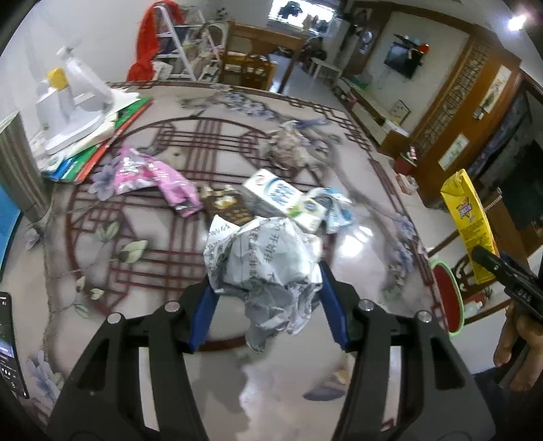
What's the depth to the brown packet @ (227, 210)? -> 25.6 cm
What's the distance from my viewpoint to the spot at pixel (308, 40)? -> 368.7 cm
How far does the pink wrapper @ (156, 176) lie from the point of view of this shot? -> 24.6 cm
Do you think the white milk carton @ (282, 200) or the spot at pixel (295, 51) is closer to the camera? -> The white milk carton @ (282, 200)
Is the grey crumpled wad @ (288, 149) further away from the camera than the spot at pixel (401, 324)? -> Yes
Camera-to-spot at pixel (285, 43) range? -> 82.8 cm
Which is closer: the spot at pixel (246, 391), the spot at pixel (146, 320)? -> The spot at pixel (146, 320)
